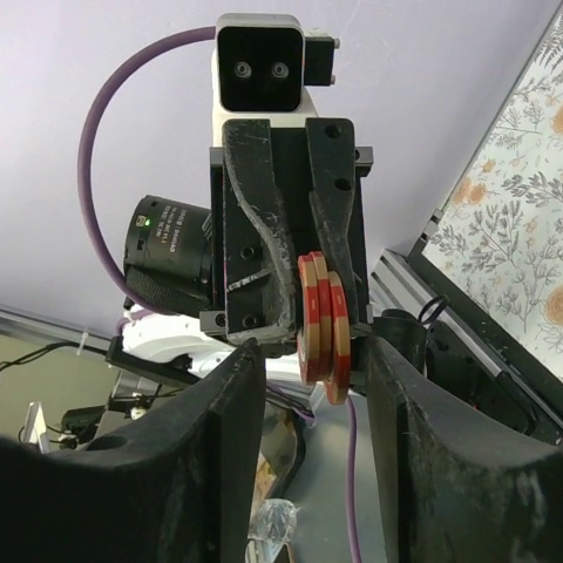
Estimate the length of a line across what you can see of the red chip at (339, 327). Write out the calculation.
Physical span ≈ 3.5 cm
Opposite edges: (336, 404), (341, 285)
Span in pixels = √((341 - 336)² + (404 - 285)²) = 119 px
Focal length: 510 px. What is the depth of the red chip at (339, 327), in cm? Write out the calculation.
Depth = focal length · physical span / span in pixels = 510 · 3.5 / 119 = 15.0 cm
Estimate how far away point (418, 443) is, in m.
0.078
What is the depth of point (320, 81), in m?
0.259
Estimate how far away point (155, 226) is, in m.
0.293
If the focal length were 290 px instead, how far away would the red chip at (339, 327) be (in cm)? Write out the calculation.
Depth = focal length · physical span / span in pixels = 290 · 3.5 / 119 = 8.5 cm
